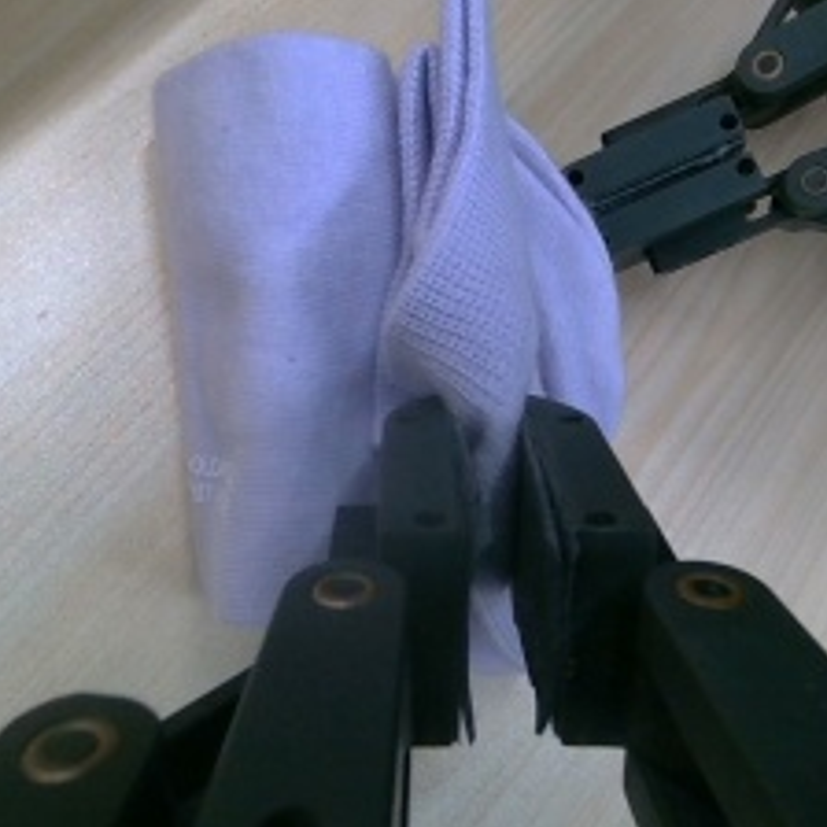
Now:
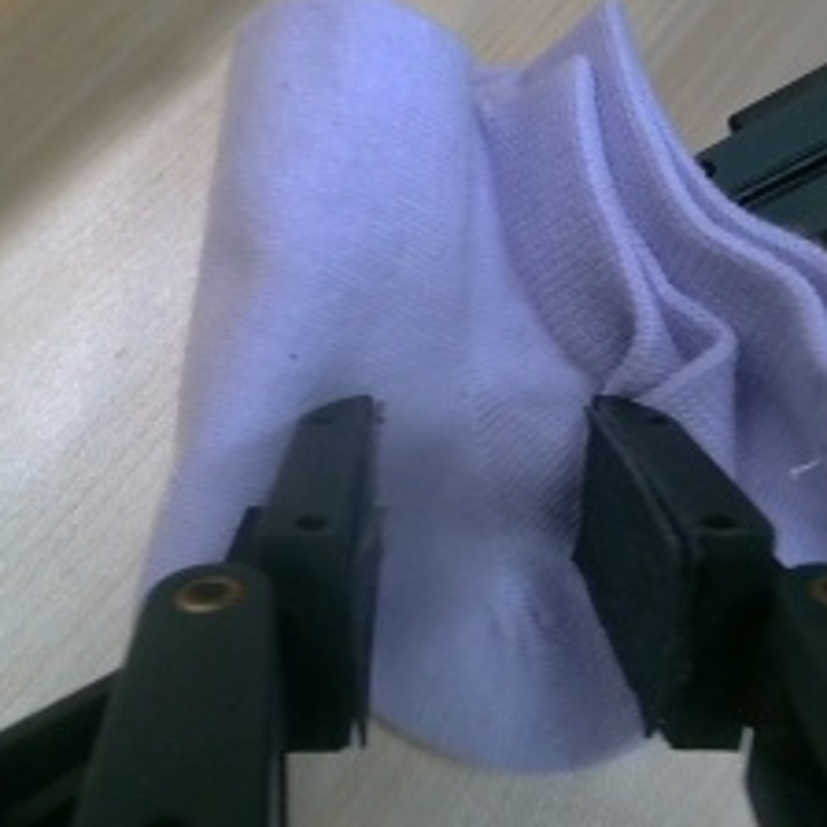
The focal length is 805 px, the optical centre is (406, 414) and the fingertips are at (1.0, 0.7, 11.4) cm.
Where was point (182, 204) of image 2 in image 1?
[105, 183]
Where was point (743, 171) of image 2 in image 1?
[607, 181]
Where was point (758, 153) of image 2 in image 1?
[620, 167]
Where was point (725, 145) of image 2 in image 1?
[596, 158]
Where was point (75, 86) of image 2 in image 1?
[7, 65]
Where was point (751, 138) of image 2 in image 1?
[616, 154]
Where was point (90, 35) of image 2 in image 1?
[23, 17]
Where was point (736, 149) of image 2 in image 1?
[603, 162]
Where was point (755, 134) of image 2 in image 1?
[619, 151]
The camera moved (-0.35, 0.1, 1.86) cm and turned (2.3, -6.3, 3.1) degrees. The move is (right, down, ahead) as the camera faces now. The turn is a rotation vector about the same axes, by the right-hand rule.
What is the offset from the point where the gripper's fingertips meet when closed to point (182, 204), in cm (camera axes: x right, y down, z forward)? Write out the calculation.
Match in image 1: (105, 183)
Lens distortion: small
Without the rotation = (105, 183) rotated by (-2.3, 6.3, -3.1) degrees = (194, 238)
Shift in y = 238 − 204 = 34 px
Pixels from centre = 238 − 414 = -176 px
Depth = (focal length × move down − pixels from centre × move ahead) / shift = (805 × 0.1 − (-176) × 1.86) / 34 = (80.5 − (-327.36)) / 34 = 407.86 / 34 = 12.0 cm
Right of the camera = (x − centre x) × depth / focal length = (182 − 406) × 12.0 / 805 = -3.3 cm
Down from the camera = (y − centre y) × depth / focal length = (204 − 414) × 12.0 / 805 = -3.1 cm
Offset = (right, down, depth) − fingertips = (-3.3, -3.1, 12.0) − (1.0, 0.7, 11.4) = (-4.3, -3.8, 0.6) cm
Between the fingers? no
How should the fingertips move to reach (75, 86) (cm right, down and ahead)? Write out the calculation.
Match in image 1: (7, 65)
Lens distortion: small
Without the rotation = (7, 65) rotated by (-2.3, 6.3, -3.1) degrees = (101, 136)
Shift in y = 136 − 86 = 50 px
Pixels from centre = 136 − 414 = -278 px
Depth = (focal length × move down − pixels from centre × move ahead) / shift = (805 × 0.1 − (-278) × 1.86) / 50 = (80.5 − (-517.08)) / 50 = 597.58 / 50 = 12.0 cm
Right of the camera = (x − centre x) × depth / focal length = (75 − 406) × 12.0 / 805 = -4.9 cm
Down from the camera = (y − centre y) × depth / focal length = (86 − 414) × 12.0 / 805 = -4.9 cm
Offset = (right, down, depth) − fingertips = (-4.9, -4.9, 12.0) − (1.0, 0.7, 11.4) = (-5.9, -5.6, 0.6) cm
Between the fingers? no
